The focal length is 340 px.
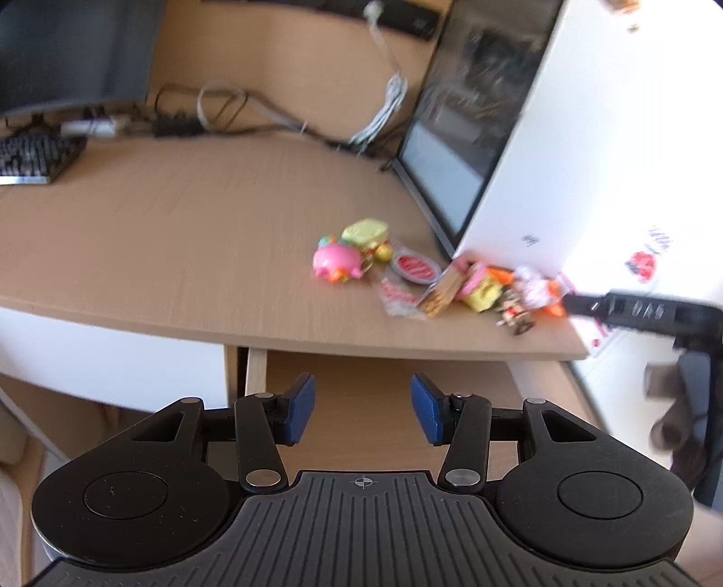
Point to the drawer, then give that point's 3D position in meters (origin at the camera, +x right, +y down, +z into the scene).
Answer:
(362, 384), at (0.001, 0.105, 0.401)

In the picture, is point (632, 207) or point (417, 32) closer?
point (632, 207)

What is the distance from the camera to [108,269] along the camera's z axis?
0.271 m

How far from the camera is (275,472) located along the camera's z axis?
0.062 metres

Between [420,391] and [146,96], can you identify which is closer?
[420,391]

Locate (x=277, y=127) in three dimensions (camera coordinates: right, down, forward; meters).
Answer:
(-0.190, -0.387, 0.673)

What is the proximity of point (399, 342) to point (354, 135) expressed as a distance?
1.893 feet

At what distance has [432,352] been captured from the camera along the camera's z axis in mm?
330

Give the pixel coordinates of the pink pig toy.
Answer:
(339, 264)

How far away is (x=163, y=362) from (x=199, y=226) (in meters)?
0.166

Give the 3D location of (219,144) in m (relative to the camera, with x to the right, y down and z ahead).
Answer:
(-0.283, -0.308, 0.581)

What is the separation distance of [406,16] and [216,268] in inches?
25.56

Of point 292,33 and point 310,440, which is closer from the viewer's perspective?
point 310,440

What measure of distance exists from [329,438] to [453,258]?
28.1cm

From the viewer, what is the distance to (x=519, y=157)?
0.353 meters

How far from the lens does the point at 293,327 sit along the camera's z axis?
29.6cm

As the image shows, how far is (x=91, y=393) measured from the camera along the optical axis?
0.313m

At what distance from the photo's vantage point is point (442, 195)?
1.698ft

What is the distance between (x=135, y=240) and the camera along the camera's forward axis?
313mm
